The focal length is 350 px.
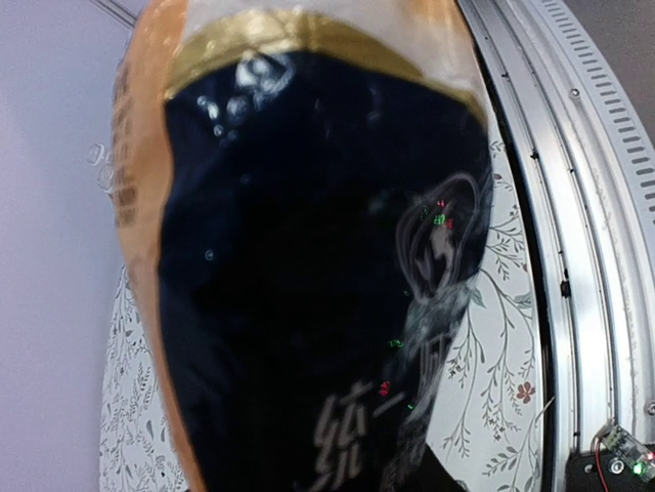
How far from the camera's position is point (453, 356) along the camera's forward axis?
0.826 ft

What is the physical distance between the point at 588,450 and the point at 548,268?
143 mm

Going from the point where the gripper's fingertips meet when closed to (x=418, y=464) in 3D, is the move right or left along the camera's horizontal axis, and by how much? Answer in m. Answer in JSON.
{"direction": "right", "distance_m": 0.019}

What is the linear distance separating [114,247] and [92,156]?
0.687 ft

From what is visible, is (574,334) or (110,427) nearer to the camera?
(574,334)

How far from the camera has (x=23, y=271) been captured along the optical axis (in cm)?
47.8

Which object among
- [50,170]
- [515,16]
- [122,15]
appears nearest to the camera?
[515,16]

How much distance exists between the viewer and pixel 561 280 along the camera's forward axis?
0.223 m

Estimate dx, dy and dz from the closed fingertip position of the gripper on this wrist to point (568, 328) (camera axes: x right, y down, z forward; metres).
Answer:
(0.179, 0.012, 0.115)

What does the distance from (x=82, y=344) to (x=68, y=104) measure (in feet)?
1.694

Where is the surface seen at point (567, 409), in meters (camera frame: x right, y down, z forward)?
(0.174, 0.120, 0.188)

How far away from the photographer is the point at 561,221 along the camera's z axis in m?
0.235

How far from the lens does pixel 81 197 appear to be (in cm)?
60.6

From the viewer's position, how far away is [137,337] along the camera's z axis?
518 millimetres

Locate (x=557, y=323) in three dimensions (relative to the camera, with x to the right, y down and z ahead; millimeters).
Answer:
(172, 60, 215)

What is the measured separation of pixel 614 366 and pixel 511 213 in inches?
5.87

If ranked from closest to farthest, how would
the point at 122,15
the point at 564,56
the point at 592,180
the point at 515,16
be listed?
1. the point at 592,180
2. the point at 564,56
3. the point at 515,16
4. the point at 122,15

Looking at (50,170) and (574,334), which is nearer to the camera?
(574,334)

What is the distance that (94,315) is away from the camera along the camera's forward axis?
591 millimetres

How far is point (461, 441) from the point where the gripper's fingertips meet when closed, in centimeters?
19.4

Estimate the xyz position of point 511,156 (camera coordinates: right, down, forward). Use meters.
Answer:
(0.168, -0.077, 0.277)

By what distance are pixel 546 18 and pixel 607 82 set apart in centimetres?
12.0

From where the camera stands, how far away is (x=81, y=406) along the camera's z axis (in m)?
0.515

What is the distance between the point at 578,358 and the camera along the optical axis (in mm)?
196

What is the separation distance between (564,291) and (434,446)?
15.5 cm

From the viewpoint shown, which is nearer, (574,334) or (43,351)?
(574,334)

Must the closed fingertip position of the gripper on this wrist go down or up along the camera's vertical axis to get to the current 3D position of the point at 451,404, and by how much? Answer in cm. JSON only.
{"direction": "down", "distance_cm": 7.4}
